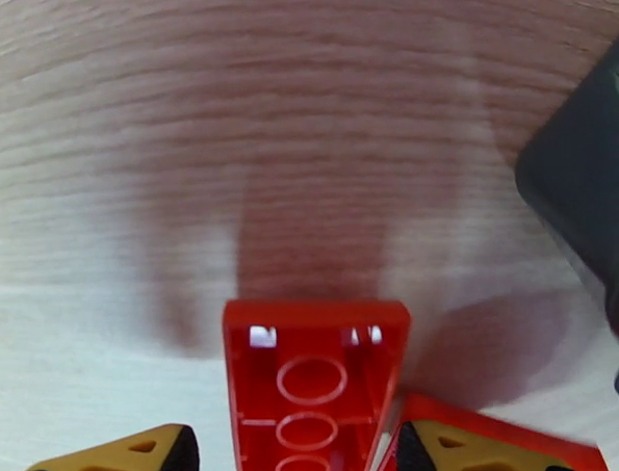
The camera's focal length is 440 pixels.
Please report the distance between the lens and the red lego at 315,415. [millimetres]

Around 82 millimetres.

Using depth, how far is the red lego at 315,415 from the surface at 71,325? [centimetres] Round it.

About 6 centimetres.

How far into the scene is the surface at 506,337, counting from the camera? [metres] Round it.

About 0.11 metres from the camera.

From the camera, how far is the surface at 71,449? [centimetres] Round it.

12 centimetres.

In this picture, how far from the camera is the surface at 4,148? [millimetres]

It's 75 millimetres away.

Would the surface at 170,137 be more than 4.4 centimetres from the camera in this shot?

Yep.

